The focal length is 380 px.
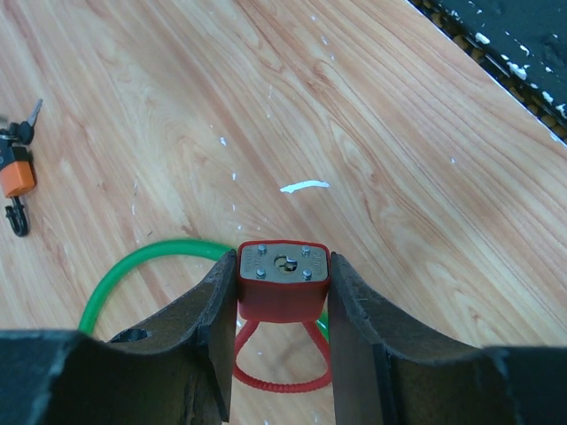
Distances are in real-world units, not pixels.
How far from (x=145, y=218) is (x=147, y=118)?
8.0cm

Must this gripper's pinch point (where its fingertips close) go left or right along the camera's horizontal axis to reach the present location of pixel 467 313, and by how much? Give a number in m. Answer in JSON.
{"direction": "right", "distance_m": 0.091}

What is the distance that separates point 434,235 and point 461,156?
1.64 inches

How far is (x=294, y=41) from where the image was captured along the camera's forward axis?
0.773ft

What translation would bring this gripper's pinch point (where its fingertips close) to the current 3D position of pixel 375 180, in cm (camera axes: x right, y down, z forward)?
(4.9, -3.7, 6.2)

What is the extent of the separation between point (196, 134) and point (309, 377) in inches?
7.27

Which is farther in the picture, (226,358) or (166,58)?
(166,58)

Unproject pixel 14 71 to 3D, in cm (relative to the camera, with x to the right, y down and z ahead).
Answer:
(-29.4, -15.5, 42.2)

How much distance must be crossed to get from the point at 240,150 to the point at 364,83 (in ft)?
0.305

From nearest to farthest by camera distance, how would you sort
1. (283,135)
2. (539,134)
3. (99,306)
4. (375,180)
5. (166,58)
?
1. (539,134)
2. (375,180)
3. (283,135)
4. (166,58)
5. (99,306)

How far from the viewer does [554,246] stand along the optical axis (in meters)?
0.169

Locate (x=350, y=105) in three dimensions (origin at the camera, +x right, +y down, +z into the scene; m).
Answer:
(0.038, -0.061, 0.218)

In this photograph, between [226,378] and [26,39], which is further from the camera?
[26,39]

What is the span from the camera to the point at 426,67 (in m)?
0.195

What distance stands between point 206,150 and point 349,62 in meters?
0.117

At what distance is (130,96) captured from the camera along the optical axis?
319 mm

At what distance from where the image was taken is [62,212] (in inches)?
14.94

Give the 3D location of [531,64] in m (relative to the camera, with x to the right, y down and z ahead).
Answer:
(0.113, -0.068, 0.171)

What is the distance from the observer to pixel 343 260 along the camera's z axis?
0.431ft

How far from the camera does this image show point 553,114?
0.553 ft

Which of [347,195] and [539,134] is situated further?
[347,195]

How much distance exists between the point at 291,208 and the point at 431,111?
97mm

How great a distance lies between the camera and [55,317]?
392mm

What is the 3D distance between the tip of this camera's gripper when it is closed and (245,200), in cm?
11.6

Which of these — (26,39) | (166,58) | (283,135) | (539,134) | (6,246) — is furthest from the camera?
(6,246)

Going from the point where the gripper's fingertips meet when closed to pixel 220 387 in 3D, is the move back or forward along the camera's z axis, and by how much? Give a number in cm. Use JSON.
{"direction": "back", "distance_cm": 6.2}

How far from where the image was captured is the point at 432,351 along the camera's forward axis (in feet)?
0.206
